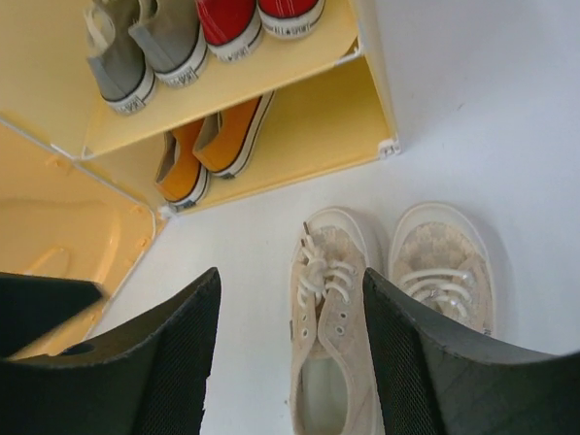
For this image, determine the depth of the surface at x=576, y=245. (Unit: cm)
33.1 centimeters
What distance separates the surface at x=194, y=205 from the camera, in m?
0.557 meters
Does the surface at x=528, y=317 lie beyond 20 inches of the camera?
no
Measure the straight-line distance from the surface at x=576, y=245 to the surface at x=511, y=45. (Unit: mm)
261 millimeters
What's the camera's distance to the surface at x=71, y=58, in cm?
44.5 centimeters
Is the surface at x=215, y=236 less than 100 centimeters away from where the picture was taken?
yes
